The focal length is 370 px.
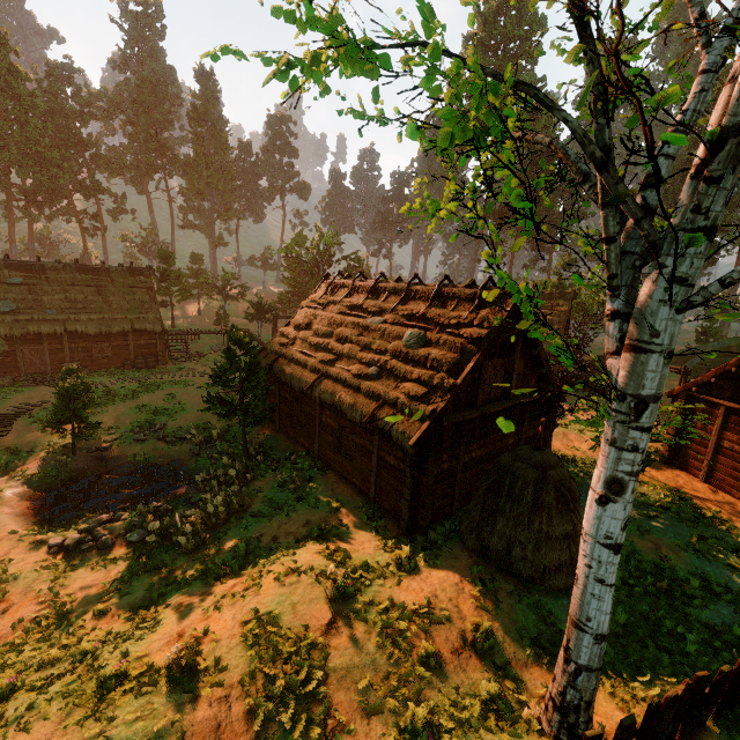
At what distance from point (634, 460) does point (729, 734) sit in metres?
6.01

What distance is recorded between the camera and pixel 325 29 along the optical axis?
3309mm

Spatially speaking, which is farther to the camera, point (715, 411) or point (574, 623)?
point (715, 411)

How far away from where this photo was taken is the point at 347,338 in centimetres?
1612

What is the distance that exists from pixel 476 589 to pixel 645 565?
6.43 m

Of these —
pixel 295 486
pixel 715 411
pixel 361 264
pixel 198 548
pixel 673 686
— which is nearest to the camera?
pixel 673 686

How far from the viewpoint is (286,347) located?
18.8 m

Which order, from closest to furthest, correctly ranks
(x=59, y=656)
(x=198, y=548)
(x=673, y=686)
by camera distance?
1. (x=673, y=686)
2. (x=59, y=656)
3. (x=198, y=548)

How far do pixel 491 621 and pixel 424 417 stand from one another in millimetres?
5163

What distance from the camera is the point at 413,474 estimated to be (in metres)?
11.3

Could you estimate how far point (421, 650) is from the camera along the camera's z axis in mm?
7215

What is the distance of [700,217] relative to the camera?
4.16m

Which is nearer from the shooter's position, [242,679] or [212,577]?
[242,679]

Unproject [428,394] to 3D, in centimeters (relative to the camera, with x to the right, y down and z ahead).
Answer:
(185, 79, 1174)

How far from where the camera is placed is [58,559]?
38.0 ft

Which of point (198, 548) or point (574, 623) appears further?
point (198, 548)

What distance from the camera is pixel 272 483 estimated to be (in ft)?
50.0

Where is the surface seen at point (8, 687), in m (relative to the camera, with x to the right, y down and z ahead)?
(-6.57, 5.77, 6.73)

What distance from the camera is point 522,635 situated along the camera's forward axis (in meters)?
8.02

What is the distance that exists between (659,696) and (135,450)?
820 inches

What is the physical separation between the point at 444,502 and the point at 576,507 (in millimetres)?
4225

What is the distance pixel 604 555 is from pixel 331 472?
11.4m

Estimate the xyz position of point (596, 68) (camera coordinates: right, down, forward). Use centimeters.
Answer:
(271, -362, 444)
